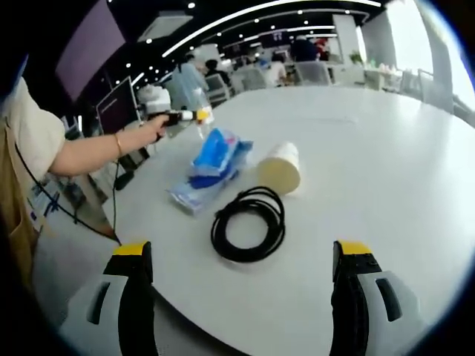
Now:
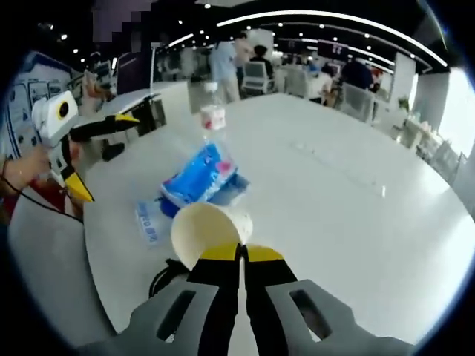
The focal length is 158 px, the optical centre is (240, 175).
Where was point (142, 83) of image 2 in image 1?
[129, 117]
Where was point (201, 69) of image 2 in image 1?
hidden
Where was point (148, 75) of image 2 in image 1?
[133, 108]
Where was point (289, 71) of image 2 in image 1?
[243, 73]
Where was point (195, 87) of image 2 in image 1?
hidden
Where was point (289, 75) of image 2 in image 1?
[245, 76]
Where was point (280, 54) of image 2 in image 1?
[229, 62]
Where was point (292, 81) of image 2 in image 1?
[250, 80]
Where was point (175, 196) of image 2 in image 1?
[204, 167]
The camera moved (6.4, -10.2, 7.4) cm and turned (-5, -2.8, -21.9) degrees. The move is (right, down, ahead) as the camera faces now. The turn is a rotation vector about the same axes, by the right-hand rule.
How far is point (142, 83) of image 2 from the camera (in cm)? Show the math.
Match in image 1: (129, 117)
Lens distortion: too large to triangulate
Depth by eye ≈ 47.6 cm
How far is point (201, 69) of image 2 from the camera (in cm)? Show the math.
Match in image 1: hidden, so can't triangulate
Depth by eye ≈ 434.7 cm
